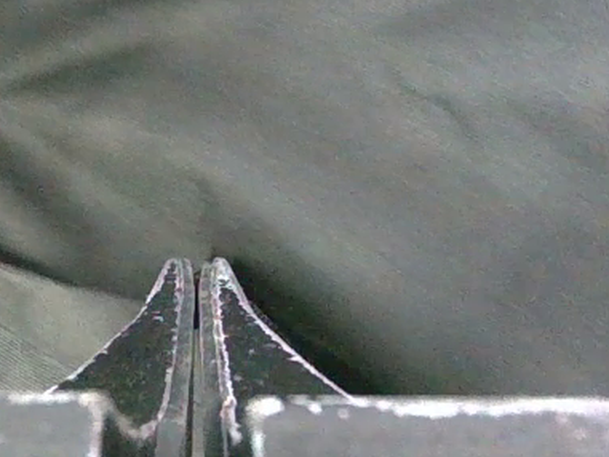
Along the camera's viewing axis, the spot at pixel (154, 90) is 5.8 in out.
Between the spot at pixel (56, 179) and the spot at pixel (601, 158), the distance is 4.5 in.
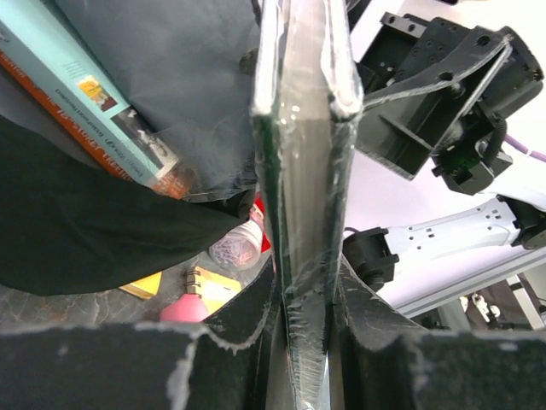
Along the camera's viewing axis, the spot at pixel (2, 155) is 10.3 in out.
Between the spot at pixel (197, 131) and the spot at pixel (174, 301), the distance is 6.5 in.
